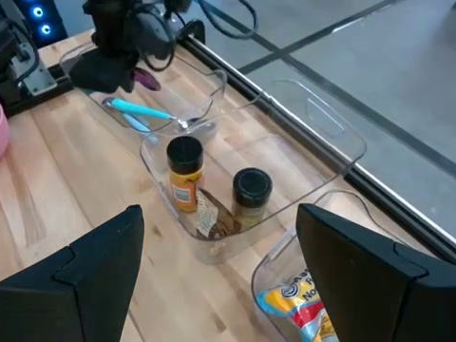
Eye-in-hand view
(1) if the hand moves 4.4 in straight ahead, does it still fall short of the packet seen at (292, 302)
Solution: Yes.
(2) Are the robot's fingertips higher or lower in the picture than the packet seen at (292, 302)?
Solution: The robot's fingertips are higher in the picture.
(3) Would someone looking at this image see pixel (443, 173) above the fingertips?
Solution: Yes.
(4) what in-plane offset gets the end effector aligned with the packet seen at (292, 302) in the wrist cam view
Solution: 3.4 in right and 7.5 in down in the gripper's own frame.
